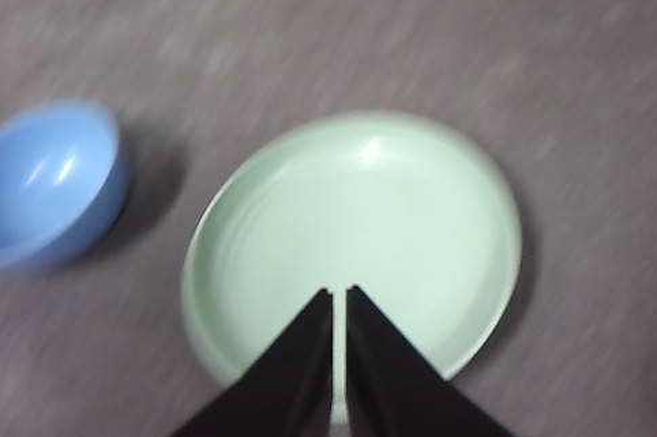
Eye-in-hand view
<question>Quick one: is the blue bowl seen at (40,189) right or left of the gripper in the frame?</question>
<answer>left</answer>
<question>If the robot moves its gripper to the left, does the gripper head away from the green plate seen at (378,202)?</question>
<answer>yes</answer>
